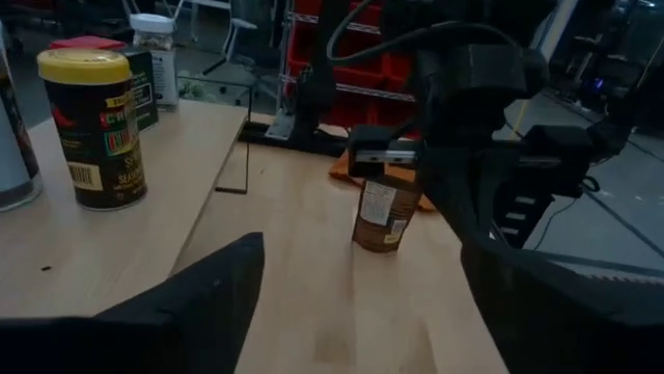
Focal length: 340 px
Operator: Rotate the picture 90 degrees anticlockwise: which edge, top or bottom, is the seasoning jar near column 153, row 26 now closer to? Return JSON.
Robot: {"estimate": "bottom"}
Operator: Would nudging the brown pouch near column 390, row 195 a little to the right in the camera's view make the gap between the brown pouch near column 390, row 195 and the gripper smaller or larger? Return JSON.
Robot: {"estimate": "larger"}
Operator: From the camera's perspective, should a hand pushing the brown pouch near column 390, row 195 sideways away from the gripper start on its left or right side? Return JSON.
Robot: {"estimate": "left"}
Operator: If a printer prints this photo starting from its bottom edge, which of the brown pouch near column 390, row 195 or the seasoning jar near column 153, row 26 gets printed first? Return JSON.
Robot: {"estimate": "the brown pouch"}
